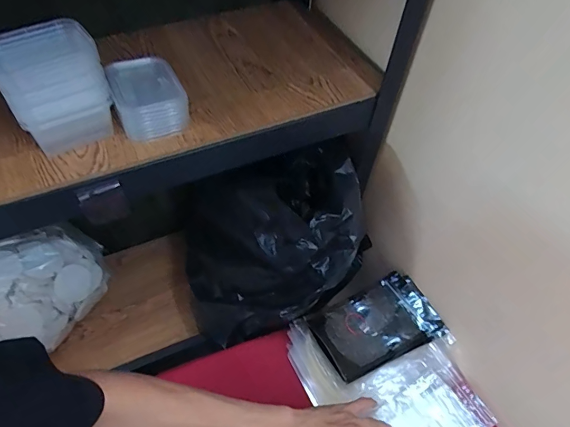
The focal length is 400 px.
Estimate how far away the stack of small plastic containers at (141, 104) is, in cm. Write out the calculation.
Edges: (137, 58), (161, 138)
True span: about 10.6 cm
Span in pixels = sqrt((161 - 137)^2 + (138 - 58)^2) = 84 px
Depth = focal length * true span / span in pixels = 400 * 10.6 / 84 = 50.5 cm
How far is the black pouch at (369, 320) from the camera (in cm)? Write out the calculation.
Edges: (328, 359), (431, 304)
True span: about 19.2 cm
Span in pixels = sqrt((431 - 328)^2 + (359 - 304)^2) = 117 px
Depth = focal length * true span / span in pixels = 400 * 19.2 / 117 = 65.6 cm
